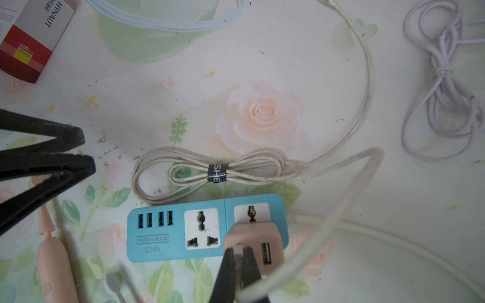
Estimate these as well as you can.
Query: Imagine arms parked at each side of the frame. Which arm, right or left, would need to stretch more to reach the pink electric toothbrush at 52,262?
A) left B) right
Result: B
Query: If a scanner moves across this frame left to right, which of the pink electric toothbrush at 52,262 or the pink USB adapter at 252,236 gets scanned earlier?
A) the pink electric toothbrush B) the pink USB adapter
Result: A
